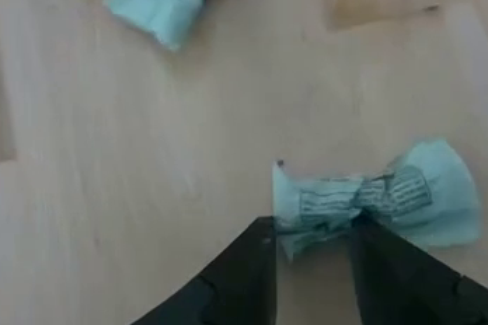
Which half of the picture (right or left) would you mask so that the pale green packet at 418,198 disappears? right
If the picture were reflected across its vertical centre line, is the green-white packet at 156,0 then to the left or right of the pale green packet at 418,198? right
